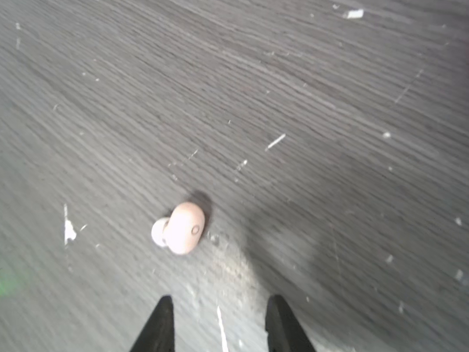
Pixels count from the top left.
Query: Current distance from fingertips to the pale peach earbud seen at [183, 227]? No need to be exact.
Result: 4cm
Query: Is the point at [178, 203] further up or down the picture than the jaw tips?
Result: up
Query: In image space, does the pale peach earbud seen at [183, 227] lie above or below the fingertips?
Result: above
